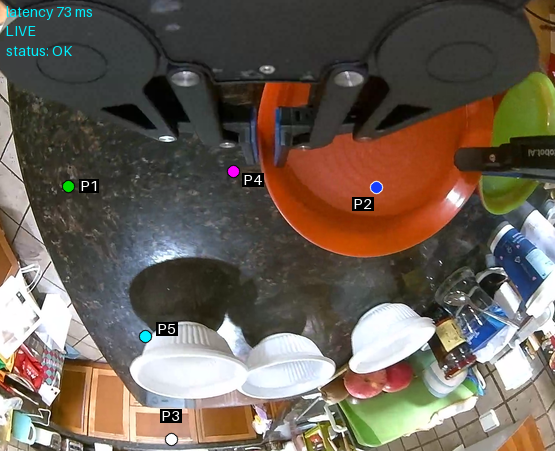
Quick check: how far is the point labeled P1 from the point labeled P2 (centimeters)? 23.0cm
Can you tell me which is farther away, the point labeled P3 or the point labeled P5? the point labeled P3
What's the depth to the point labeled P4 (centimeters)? 19.8cm
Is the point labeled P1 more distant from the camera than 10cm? yes
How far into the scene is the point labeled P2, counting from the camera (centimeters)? 18.3cm
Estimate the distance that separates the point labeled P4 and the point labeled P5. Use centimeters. 24.7cm
